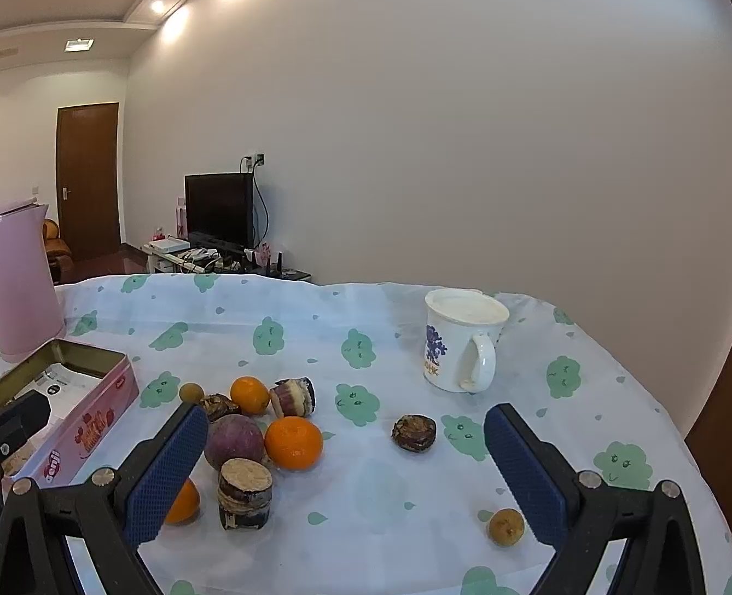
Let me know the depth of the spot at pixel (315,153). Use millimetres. approx. 1557 millimetres
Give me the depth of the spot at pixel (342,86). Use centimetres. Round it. approx. 137 centimetres
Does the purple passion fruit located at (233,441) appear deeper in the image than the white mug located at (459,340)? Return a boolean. false
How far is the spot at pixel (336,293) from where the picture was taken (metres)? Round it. approx. 0.48 metres
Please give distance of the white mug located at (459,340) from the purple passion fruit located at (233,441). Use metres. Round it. approx. 0.24 metres
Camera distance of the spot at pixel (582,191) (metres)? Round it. approx. 0.96 metres
